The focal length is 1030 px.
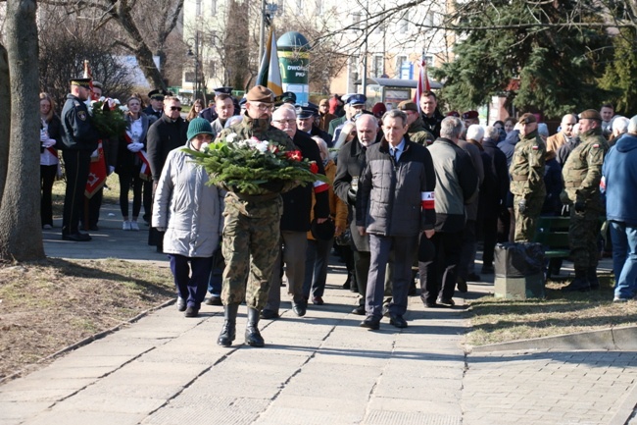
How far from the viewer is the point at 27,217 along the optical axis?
11156mm

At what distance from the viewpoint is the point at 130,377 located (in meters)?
7.22

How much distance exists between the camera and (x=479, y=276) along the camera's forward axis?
13570 millimetres

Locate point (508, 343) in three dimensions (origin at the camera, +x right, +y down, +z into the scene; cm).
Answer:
(164, 113, 892)

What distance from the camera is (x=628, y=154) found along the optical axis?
11.2 m

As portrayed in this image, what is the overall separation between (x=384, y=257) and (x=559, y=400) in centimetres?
275

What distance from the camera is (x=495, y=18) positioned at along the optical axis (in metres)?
15.0

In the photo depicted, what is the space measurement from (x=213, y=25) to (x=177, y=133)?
55.7 meters

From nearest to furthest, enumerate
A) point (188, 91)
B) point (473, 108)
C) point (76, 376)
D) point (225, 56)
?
1. point (76, 376)
2. point (473, 108)
3. point (225, 56)
4. point (188, 91)

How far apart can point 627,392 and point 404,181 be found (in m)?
2.94

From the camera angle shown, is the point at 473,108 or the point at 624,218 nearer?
the point at 624,218

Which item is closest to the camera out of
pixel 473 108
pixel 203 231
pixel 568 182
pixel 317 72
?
pixel 203 231

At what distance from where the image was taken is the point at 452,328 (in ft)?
32.7

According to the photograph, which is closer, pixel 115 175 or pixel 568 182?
pixel 568 182

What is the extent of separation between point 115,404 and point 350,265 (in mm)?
5847

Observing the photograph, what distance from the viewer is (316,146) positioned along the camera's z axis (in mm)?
10102

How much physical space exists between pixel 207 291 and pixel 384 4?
4.55 meters

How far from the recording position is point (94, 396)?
263 inches

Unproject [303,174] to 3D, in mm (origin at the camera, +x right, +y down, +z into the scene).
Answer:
(-122, -308, 8297)

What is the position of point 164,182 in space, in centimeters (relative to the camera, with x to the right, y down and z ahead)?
(-147, -29, 980)

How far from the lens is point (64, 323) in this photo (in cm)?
903

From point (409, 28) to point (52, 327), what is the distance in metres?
6.85

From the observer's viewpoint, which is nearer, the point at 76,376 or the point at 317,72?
the point at 76,376
